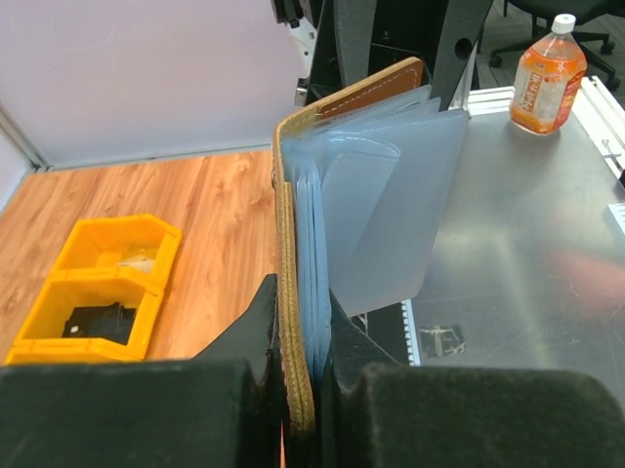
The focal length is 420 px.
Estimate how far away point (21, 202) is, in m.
0.927
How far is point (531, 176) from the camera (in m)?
0.740
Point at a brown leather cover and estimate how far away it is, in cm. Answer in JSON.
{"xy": [349, 99], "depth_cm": 13.1}
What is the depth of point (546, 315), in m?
0.574
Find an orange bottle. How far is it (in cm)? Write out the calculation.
Position in the image: (553, 60)
Edge pixels: (519, 61), (579, 83)
Apparent size = √((579 - 519)² + (83 - 61)²) = 64 px
Actual size ≈ 10.4 cm
Depth = focal length × actual size / apparent size = 420 × 10.4 / 64 = 68.2 cm
